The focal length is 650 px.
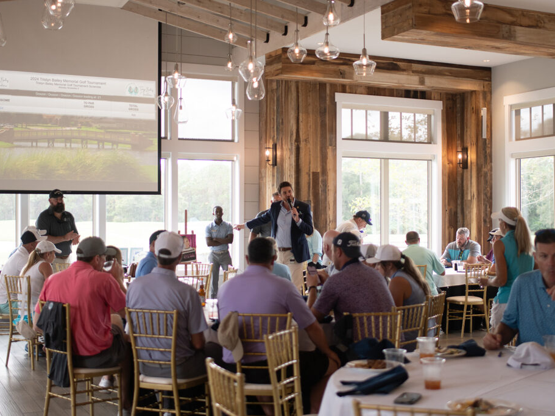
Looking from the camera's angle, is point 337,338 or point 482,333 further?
point 482,333

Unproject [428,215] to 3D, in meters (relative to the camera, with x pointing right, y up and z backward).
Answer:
(2.98, -0.14, -12.73)

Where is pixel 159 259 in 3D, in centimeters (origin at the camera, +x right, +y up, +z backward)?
(-75, -33, -411)

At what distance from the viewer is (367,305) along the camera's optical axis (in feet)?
13.4

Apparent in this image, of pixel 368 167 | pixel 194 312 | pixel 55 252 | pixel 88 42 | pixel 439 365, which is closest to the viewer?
pixel 439 365

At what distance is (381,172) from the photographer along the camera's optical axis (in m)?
12.3

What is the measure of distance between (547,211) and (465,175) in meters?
1.74

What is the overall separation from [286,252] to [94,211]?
4.17 meters

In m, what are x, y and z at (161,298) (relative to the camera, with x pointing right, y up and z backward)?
(-0.73, -0.57, -4.04)

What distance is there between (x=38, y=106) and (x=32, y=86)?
12.6 inches

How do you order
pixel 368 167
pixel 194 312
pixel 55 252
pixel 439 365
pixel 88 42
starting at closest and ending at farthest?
1. pixel 439 365
2. pixel 194 312
3. pixel 55 252
4. pixel 88 42
5. pixel 368 167

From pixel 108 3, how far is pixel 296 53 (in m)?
5.40

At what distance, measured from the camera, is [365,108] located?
1202cm

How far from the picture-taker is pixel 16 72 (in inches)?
387

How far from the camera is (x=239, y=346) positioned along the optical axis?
3.75 metres

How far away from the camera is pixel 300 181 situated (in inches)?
434

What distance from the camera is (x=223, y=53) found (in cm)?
1168

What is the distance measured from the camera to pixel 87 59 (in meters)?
10.2

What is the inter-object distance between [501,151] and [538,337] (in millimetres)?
9125

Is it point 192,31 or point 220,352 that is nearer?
point 220,352

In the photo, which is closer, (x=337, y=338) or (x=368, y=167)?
(x=337, y=338)

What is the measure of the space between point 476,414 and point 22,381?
4887 millimetres

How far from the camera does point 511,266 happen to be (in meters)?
5.13
